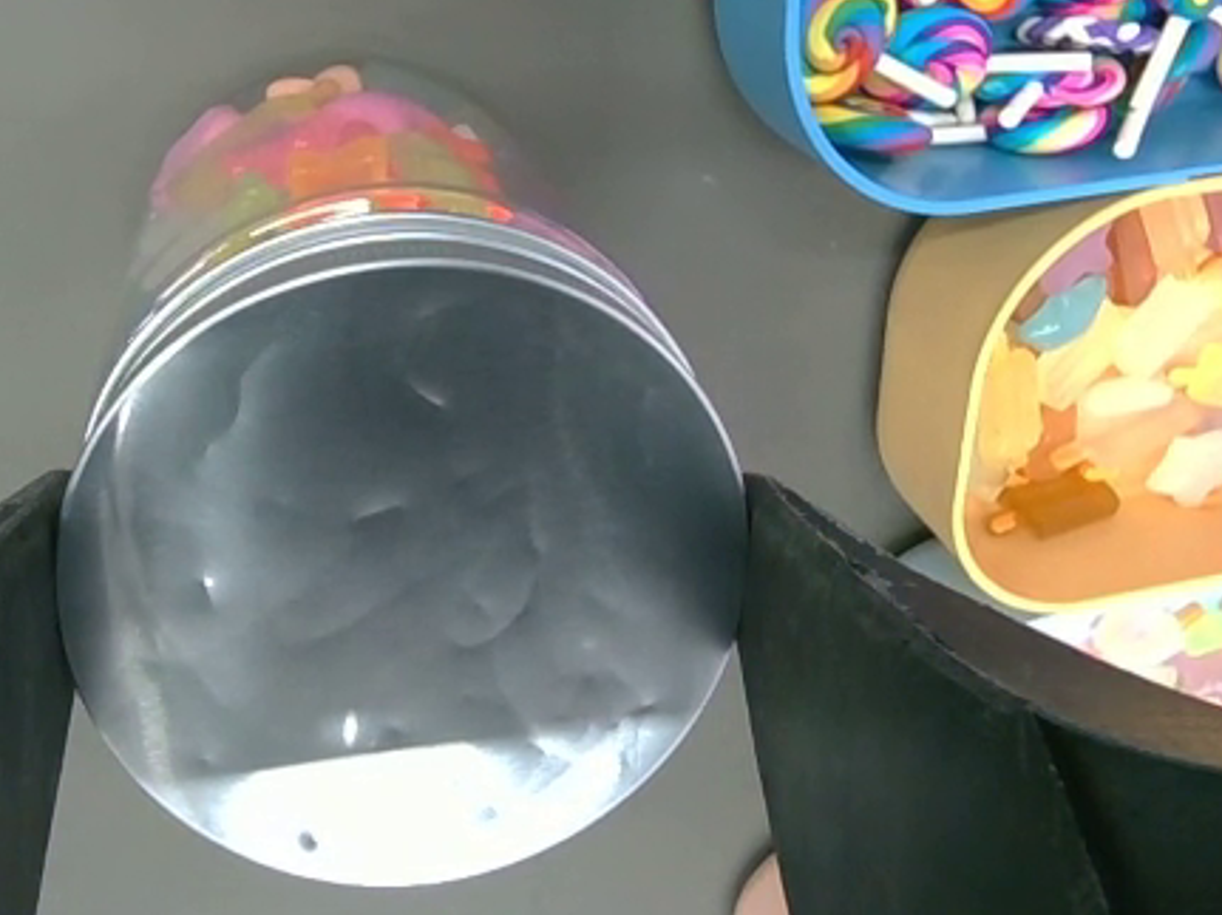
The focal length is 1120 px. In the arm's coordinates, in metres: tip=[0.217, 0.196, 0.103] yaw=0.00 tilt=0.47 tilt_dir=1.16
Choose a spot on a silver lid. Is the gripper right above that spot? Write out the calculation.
Silver lid: pixel (406, 582)
Spot straight below the gripper: (419, 502)
Offset right in the picture: about -0.006 m
Offset up in the picture: about 0.004 m
Picture right, in the arm's axes = (cos(yaw), sin(yaw)) = (cos(0.00), sin(0.00)) = (1.000, 0.000)
Picture up, in the arm's axes = (-sin(yaw), cos(yaw)) = (0.000, 1.000)
Move = offset right * picture right + offset up * picture up = -0.006 * (1.000, 0.000) + 0.004 * (0.000, 1.000) = (-0.006, 0.004) m
Target = tip + move = (0.217, 0.196) + (-0.006, 0.004) = (0.211, 0.200) m
Distance to move = sqrt((-0.006)^2 + 0.004^2) = 0.007 m
Lined up (within 0.02 m)? 0.007 < 0.02, so yes
